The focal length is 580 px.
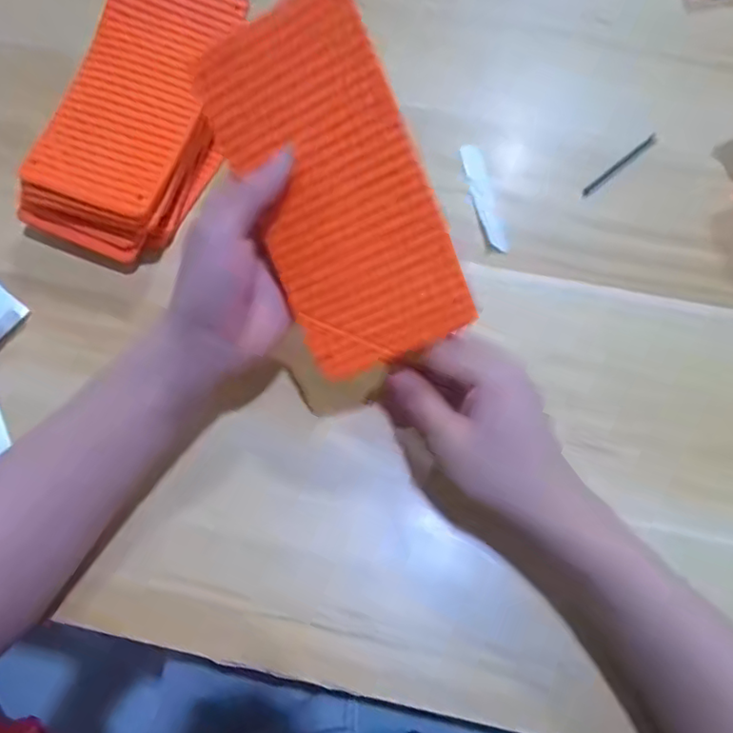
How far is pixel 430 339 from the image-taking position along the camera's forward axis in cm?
34.4

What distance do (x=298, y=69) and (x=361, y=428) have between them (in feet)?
0.74

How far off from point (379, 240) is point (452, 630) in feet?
0.83

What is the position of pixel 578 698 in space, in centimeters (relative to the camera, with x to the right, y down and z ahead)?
(12.9, 20.2, 35.1)

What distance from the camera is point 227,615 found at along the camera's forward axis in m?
0.37

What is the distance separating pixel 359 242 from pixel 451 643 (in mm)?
262

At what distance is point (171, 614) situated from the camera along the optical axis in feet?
1.17

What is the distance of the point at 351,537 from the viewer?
40.2 cm

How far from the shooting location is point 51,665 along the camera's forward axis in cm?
89.4

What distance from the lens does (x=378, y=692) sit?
36.9 centimetres

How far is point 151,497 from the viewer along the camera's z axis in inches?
14.73

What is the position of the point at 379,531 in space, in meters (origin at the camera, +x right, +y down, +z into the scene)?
(0.008, 0.116, 0.403)

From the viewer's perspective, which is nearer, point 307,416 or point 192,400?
point 192,400

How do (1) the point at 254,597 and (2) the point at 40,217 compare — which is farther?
(2) the point at 40,217

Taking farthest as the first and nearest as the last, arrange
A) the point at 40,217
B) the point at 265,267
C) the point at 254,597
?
the point at 40,217 → the point at 254,597 → the point at 265,267

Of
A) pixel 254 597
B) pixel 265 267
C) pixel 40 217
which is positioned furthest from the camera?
pixel 40 217

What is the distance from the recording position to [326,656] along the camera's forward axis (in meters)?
0.38

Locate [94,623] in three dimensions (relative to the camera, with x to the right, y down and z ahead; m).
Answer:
(-0.165, 0.155, 0.339)

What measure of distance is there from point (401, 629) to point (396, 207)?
0.882 feet

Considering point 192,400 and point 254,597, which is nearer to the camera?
point 192,400

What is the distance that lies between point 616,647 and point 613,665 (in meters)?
0.01

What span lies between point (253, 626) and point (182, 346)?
0.19 meters

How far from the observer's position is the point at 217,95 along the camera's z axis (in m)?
0.33
